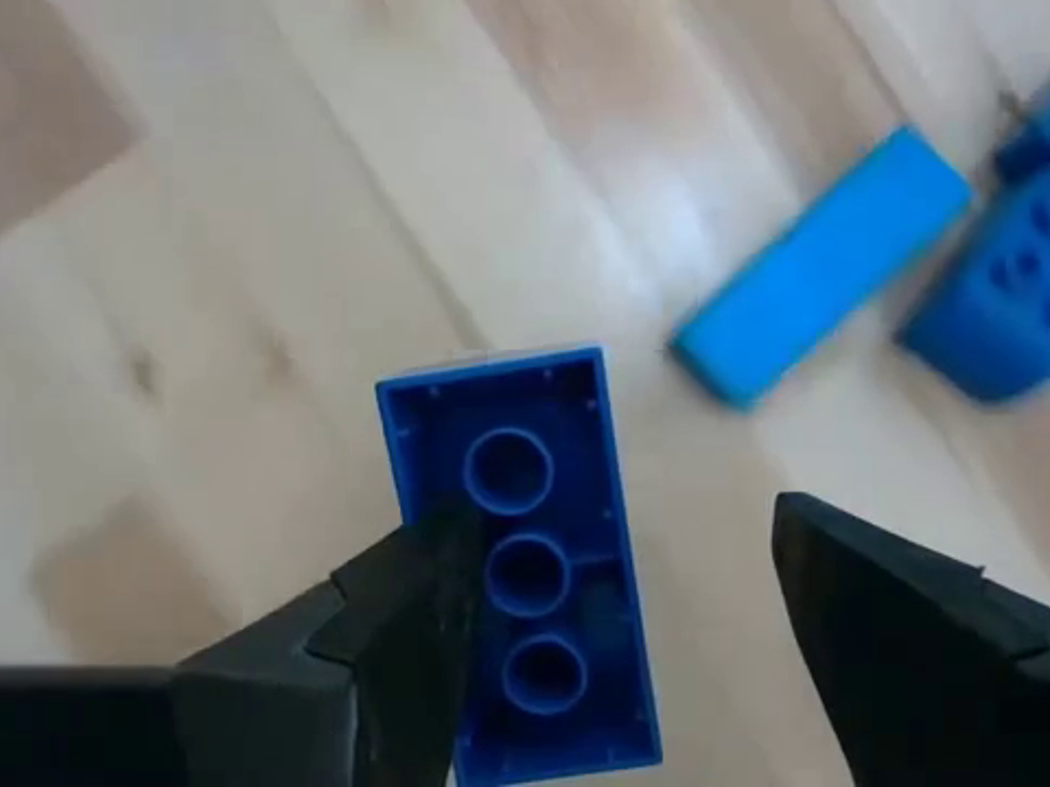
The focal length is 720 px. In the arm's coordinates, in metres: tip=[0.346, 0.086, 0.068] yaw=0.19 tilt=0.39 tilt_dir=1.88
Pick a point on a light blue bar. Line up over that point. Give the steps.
Light blue bar: at (819, 267)
Going straight down, the gripper lands at: (636, 513)
Gap right in the picture: about 0.045 m
Gap up in the picture: about 0.050 m
Picture right, in the arm's axes = (cos(yaw), sin(yaw)) = (cos(0.19), sin(0.19)) = (0.982, 0.189)
Picture up, in the arm's axes = (-sin(yaw), cos(yaw)) = (-0.189, 0.982)
Move = gap right * picture right + gap up * picture up = 0.045 * (0.982, 0.189) + 0.050 * (-0.189, 0.982) = (0.035, 0.058) m
New position = tip + move = (0.346, 0.086) + (0.035, 0.058) = (0.381, 0.144) m
Length of the move = sqrt(0.035^2 + 0.058^2) = 0.068 m
Lined up already (within 0.02 m)? 0.068 >= 0.02, so no
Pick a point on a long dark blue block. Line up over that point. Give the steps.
Long dark blue block: at (521, 573)
Going straight down, the gripper lands at: (636, 513)
Gap right in the picture: about -0.018 m
Gap up in the picture: about -0.009 m
Picture right, in the arm's axes = (cos(yaw), sin(yaw)) = (cos(0.19), sin(0.19)) = (0.982, 0.189)
Picture up, in the arm's axes = (-sin(yaw), cos(yaw)) = (-0.189, 0.982)
Move = gap right * picture right + gap up * picture up = -0.018 * (0.982, 0.189) + (-0.009) * (-0.189, 0.982) = (-0.016, -0.012) m
New position = tip + move = (0.346, 0.086) + (-0.016, -0.012) = (0.330, 0.074) m
Length of the move = sqrt((-0.016)^2 + (-0.012)^2) = 0.02000 m
Lined up already (within 0.02 m)? 0.02000 >= 0.02, so no
